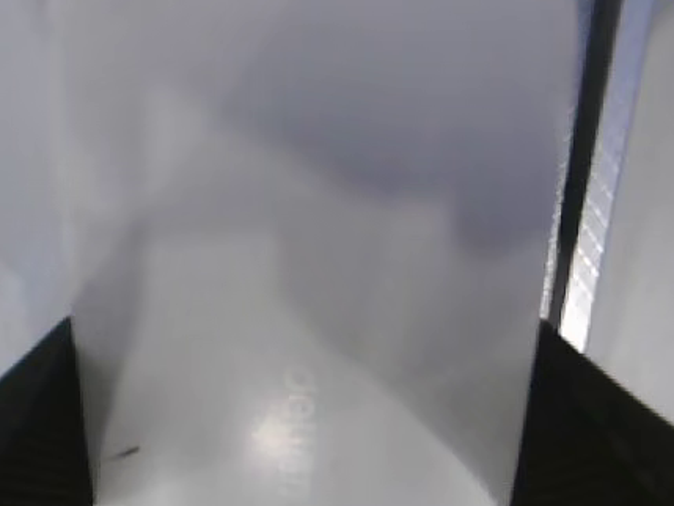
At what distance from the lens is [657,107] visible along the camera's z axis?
0.429ft

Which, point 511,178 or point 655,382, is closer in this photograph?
point 511,178

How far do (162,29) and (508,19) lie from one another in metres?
0.040

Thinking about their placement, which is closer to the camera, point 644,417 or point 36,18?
point 644,417

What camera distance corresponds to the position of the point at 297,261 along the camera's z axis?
0.100 meters

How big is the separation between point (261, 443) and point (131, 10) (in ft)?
0.206

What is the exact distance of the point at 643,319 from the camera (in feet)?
0.509

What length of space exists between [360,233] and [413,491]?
0.043 m

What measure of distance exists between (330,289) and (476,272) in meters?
0.019

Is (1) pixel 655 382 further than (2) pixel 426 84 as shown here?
Yes

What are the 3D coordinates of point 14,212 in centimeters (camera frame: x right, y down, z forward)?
(-5.5, -0.7, 13.1)

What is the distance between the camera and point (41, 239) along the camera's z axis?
0.134 m

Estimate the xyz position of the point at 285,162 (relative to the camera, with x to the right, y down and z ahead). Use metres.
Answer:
(-0.006, -0.011, 0.094)

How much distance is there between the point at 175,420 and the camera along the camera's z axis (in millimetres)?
111

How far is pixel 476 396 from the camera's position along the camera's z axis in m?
0.110

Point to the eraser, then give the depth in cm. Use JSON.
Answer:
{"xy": [318, 87], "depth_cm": 9.0}

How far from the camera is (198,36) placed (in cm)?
8.7

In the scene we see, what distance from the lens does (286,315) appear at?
103mm
